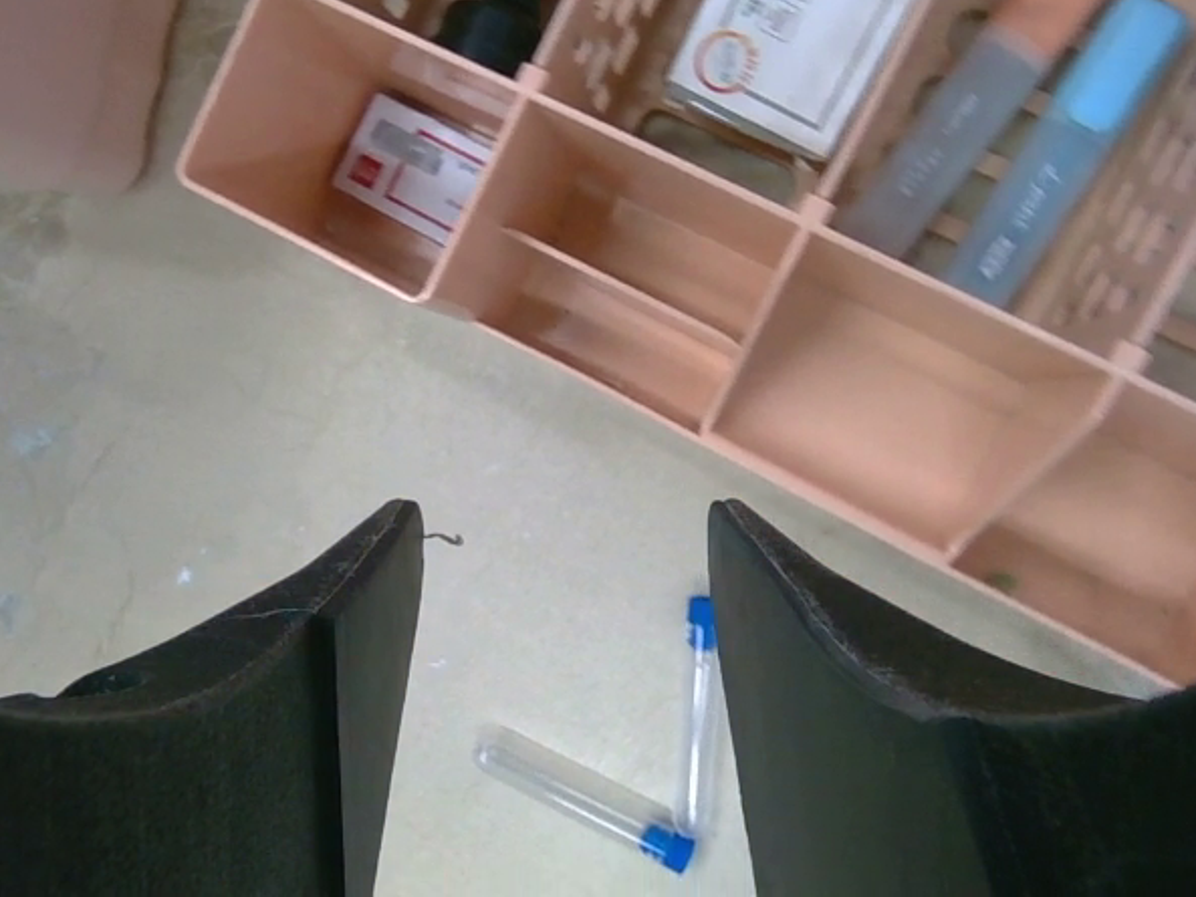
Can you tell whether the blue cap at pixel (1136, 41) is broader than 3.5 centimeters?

no

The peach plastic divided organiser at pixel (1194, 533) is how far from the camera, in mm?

277 millimeters

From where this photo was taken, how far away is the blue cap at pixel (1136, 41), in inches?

10.2 inches

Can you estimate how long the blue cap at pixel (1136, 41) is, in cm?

4.2 centimeters

